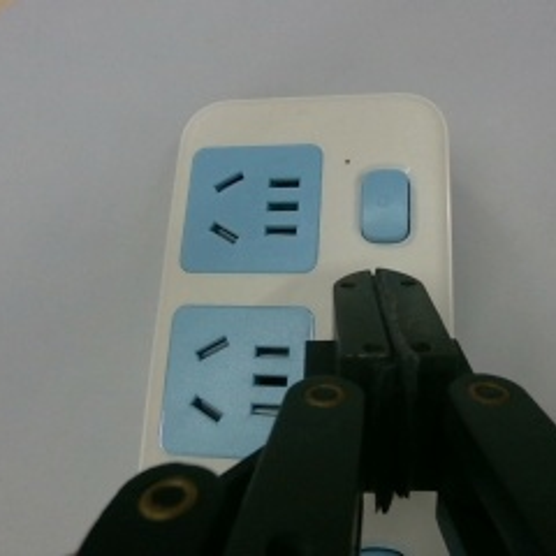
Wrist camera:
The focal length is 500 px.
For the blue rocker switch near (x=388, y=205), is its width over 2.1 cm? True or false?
False
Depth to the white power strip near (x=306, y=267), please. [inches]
Around 4.7 in
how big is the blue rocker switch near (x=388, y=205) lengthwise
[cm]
Around 1.8 cm
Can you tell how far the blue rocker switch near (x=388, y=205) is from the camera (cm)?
Around 11.9 cm
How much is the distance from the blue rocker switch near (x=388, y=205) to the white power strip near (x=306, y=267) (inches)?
Around 1.0 in
